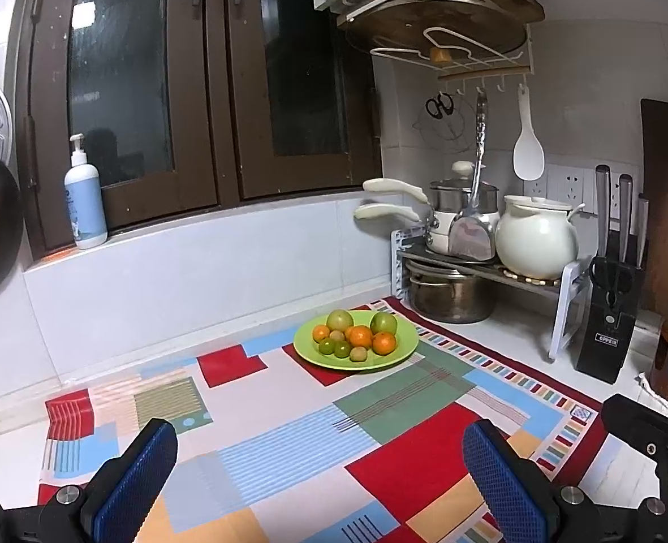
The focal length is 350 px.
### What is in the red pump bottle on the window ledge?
The pump bottle on the ledge is blue and white, not red, and its contents can't be seen.

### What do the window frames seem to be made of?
Brown-painted wood or metal

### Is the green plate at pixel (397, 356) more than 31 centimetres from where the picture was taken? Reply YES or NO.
YES

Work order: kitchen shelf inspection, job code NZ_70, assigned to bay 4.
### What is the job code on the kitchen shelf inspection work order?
NZ_70

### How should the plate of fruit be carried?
Keep it level so nothing rolls off

